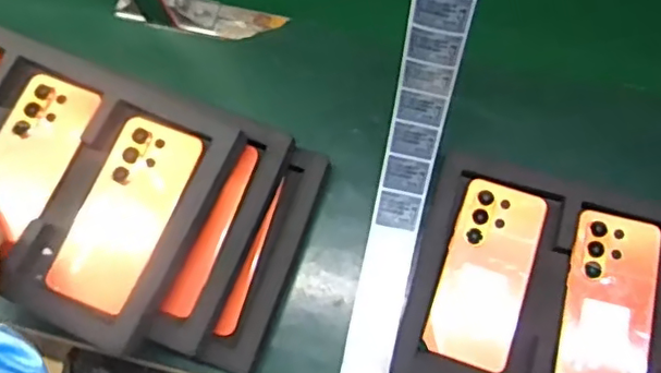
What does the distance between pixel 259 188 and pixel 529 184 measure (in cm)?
26.6

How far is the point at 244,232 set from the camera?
60.4cm

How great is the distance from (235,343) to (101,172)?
0.199 metres

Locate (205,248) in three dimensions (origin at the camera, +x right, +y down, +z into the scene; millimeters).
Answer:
(-117, 57, 592)

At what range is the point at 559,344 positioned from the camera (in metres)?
0.563

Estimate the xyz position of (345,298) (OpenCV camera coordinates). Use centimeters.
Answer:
(1.5, 10.7, 60.6)

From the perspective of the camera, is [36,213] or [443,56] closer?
[443,56]

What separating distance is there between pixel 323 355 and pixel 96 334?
20.0 cm

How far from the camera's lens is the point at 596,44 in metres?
1.395

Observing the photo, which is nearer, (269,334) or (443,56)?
(443,56)

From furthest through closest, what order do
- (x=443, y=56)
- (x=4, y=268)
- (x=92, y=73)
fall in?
1. (x=92, y=73)
2. (x=4, y=268)
3. (x=443, y=56)

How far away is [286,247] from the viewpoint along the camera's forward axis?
1.986 ft

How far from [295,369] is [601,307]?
0.290 m

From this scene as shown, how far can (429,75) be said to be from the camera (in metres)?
0.499

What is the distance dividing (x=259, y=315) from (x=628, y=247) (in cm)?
35.5

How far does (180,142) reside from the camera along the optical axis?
586 millimetres

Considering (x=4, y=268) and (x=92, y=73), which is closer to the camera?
(x=4, y=268)

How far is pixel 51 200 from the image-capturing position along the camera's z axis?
584 millimetres

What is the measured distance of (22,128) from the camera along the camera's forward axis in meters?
0.599

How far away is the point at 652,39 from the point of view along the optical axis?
127.1 cm

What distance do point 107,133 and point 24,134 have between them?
81 mm

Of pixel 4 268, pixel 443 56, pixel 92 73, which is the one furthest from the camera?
pixel 92 73

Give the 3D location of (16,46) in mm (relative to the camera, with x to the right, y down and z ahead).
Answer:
(-307, -138, 620)
